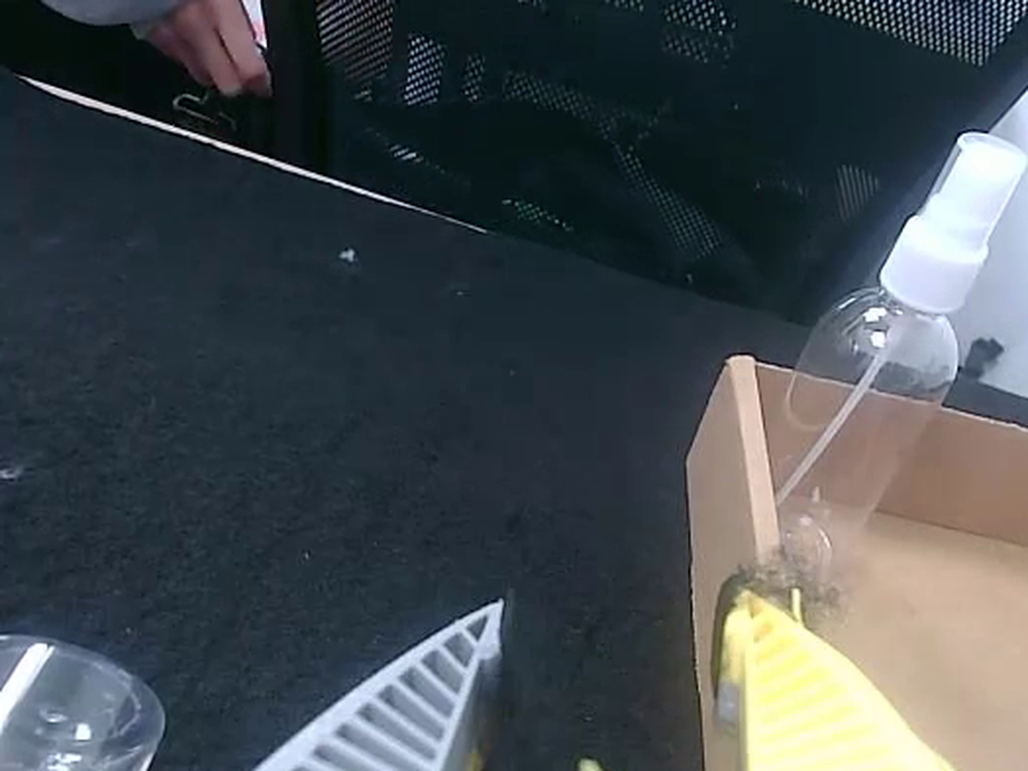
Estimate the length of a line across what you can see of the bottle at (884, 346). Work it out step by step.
Real size ≈ 4.1 cm
Opposite edges: (826, 312), (948, 384)
Apparent size = √((948 − 826)² + (384 − 312)²) = 142 px
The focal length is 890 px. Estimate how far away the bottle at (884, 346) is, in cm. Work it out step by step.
Distance from the camera = focal length × real size / apparent size = 890 × 4.1 / 142 = 25.7 cm
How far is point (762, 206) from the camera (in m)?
0.593
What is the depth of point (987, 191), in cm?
23.1
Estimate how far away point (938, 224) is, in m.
0.238
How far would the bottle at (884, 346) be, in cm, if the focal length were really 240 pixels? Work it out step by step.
Distance from the camera = focal length × real size / apparent size = 240 × 4.1 / 142 = 6.9 cm
